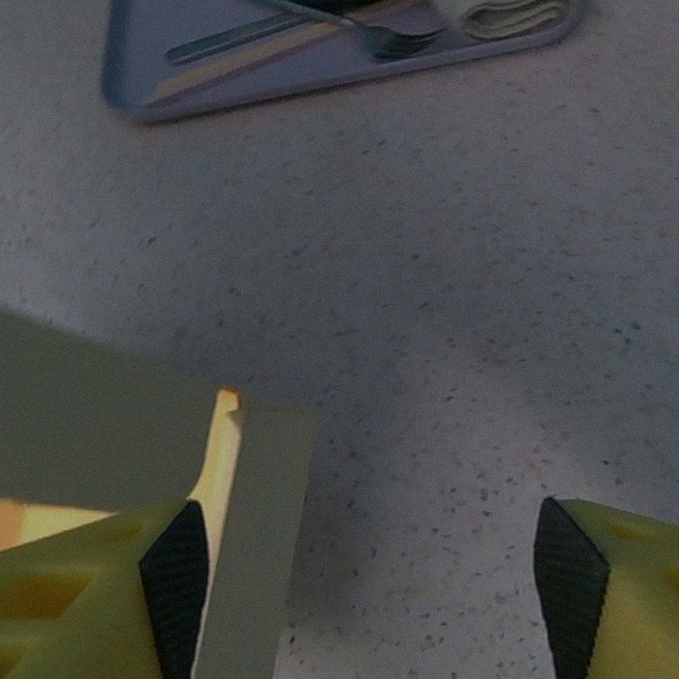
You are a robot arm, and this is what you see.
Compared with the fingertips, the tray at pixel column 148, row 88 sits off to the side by 14 cm to the left.
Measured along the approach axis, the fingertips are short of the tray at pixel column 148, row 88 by 36 cm.
